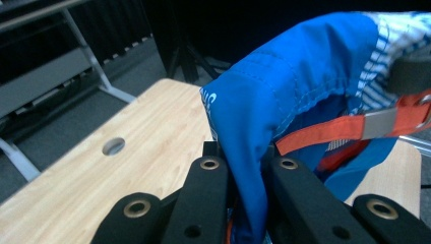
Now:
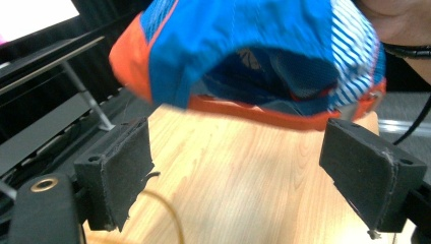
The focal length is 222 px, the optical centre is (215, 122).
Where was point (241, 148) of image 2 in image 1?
hidden
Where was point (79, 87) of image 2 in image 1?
[81, 42]
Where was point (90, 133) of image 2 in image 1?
[89, 92]
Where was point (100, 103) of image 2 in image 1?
[103, 61]
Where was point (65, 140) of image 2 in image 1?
[63, 95]
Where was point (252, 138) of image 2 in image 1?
hidden
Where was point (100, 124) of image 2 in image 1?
[99, 84]
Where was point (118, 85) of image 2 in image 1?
[125, 45]
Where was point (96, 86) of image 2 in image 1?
[101, 42]
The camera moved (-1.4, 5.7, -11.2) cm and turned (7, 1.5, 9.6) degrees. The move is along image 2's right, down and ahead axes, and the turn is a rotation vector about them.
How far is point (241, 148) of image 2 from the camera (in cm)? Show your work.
Same point in image 1: hidden, so can't triangulate
Estimated depth ≈ 49.2 cm
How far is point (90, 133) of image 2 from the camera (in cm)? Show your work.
Same point in image 1: (89, 92)
Lens distortion: small
Corrected for the turn = (89, 92) rotated by (-7, -1.5, -9.6) degrees = (81, 141)
Parallax in x = 81 − 90 = -9 px, too small to triangulate
Estimated depth ≈ 193.2 cm
